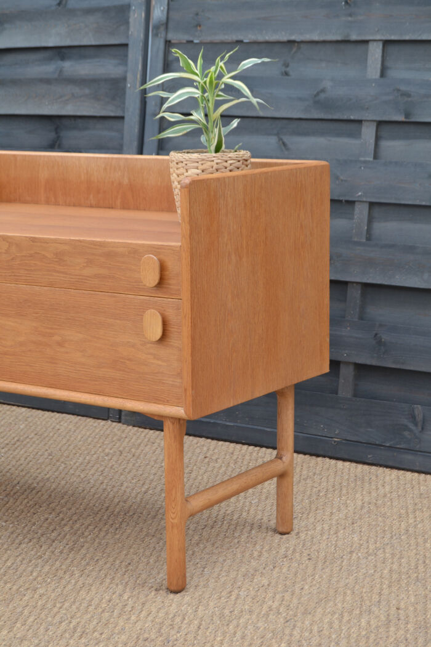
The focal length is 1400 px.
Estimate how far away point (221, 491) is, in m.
2.449
